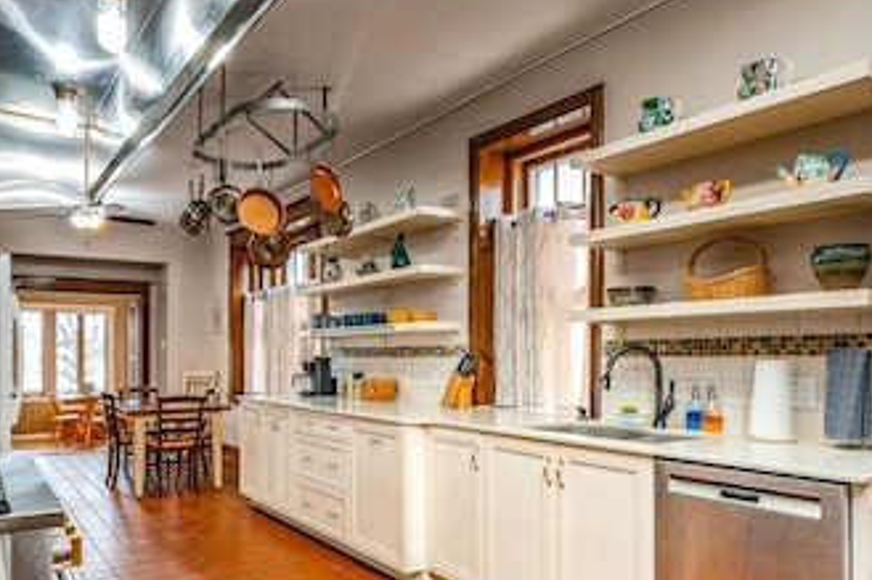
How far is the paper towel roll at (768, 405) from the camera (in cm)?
260.7
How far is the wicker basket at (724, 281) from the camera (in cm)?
275.6
